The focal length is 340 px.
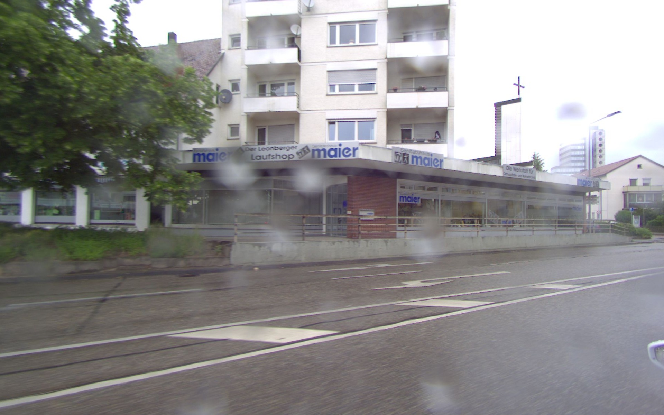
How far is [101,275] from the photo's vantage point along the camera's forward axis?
8808 mm

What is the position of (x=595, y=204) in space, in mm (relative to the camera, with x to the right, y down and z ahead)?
(42272, -777, 55190)

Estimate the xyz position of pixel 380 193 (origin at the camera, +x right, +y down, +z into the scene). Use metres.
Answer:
(2.13, -0.71, 15.69)

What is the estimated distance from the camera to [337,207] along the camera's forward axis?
686 inches

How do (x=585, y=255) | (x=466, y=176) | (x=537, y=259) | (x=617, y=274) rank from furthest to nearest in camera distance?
(x=466, y=176), (x=585, y=255), (x=537, y=259), (x=617, y=274)

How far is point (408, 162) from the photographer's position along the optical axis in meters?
14.6

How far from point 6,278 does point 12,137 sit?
3.38 meters

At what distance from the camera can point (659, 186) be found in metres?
44.2

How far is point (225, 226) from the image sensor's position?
16.1m

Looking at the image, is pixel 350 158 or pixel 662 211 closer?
pixel 350 158

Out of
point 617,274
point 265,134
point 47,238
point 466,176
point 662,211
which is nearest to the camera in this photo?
point 617,274

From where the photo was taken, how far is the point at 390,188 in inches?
626

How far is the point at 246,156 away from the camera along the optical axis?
1429 centimetres

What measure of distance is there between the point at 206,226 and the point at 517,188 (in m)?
18.3

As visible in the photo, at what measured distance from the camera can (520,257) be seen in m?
12.4

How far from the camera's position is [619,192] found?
5590cm

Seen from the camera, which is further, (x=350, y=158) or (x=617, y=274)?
(x=350, y=158)

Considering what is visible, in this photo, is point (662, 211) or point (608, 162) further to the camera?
point (608, 162)

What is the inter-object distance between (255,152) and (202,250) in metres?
4.87

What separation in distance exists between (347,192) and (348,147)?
2.38 metres

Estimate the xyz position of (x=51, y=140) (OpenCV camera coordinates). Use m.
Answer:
(-7.53, -1.78, 9.05)

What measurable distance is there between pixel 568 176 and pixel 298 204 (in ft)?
56.8

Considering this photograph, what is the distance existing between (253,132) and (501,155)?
129ft
